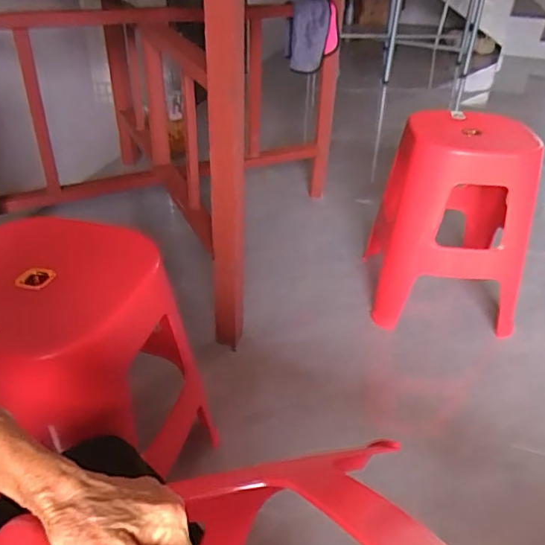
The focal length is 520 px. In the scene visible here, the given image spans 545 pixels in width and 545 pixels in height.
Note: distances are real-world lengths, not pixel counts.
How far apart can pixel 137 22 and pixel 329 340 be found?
0.91 metres

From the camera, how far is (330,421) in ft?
3.44

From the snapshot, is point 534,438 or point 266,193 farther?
point 266,193

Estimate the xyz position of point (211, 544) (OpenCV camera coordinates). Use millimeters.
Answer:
(-66, 295, 566)

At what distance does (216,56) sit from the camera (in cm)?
94.9

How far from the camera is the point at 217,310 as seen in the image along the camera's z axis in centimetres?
121.4

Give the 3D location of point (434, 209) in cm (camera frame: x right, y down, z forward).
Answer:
(37.3, -14.5, 118.5)

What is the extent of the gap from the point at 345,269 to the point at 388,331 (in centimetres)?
28.3

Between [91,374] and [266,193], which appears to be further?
[266,193]

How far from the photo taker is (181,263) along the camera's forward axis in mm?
1727

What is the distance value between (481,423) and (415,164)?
1.889ft

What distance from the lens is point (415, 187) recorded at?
3.913ft

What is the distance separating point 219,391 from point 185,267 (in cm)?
70.5

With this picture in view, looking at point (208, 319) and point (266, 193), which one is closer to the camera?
point (208, 319)

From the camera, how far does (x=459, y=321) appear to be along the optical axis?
1.34 meters

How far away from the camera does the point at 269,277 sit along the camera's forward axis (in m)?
1.47

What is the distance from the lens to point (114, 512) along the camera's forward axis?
1.019ft

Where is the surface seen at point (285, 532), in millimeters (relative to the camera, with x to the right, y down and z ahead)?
(21, 425, 852)

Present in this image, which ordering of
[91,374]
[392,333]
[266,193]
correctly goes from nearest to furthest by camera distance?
[91,374]
[392,333]
[266,193]

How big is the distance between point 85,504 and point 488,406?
1.00m

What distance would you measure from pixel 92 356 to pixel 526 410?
92.4cm

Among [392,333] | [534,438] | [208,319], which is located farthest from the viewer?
[208,319]

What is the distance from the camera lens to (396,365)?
120.9 cm
